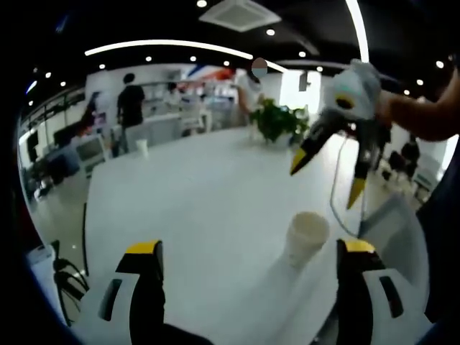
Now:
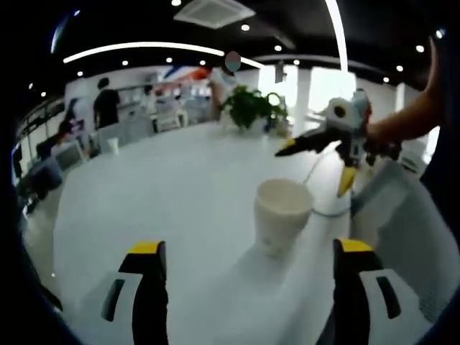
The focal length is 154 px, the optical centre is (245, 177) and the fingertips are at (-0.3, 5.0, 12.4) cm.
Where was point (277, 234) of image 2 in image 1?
[299, 251]
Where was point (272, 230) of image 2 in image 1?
[296, 247]
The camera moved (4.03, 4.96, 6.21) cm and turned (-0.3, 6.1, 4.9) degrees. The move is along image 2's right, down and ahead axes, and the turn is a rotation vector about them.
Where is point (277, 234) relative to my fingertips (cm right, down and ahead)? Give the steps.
In image 1: (299, 251)
Lens distortion: too large to triangulate
Depth: about 16.9 cm
Right of the camera: about 3.7 cm
Down from the camera: about 6.8 cm
From the fingertips = (right, down, depth) - fingertips = (3.7, 6.8, 16.9) - (-0.3, 5.0, 12.4) = (4.0, 1.8, 4.5) cm
Between the fingers? no
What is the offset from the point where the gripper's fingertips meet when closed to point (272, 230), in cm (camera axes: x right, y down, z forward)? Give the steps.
In image 1: (296, 247)
Lens distortion: too large to triangulate
Depth: about 16.6 cm
Right of the camera: about 3.1 cm
Down from the camera: about 6.0 cm
From the fingertips = (right, down, depth) - fingertips = (3.1, 6.0, 16.6) - (-0.3, 5.0, 12.4) = (3.4, 1.0, 4.2) cm
Between the fingers? no
